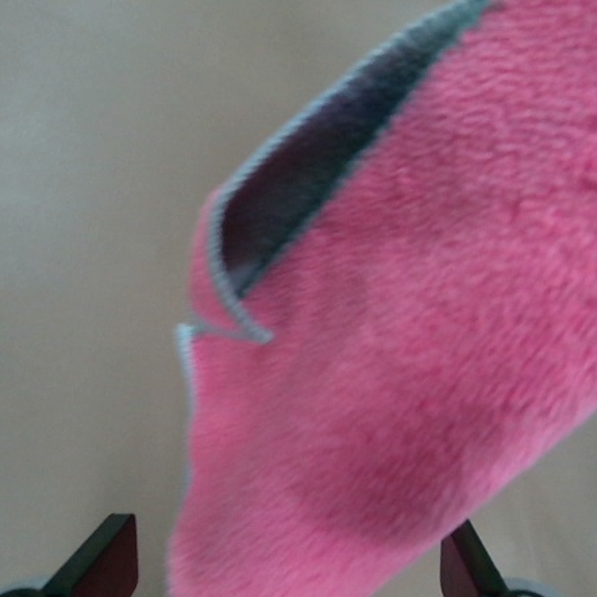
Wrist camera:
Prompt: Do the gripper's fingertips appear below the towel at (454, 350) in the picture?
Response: yes

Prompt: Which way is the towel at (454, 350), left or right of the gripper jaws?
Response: right

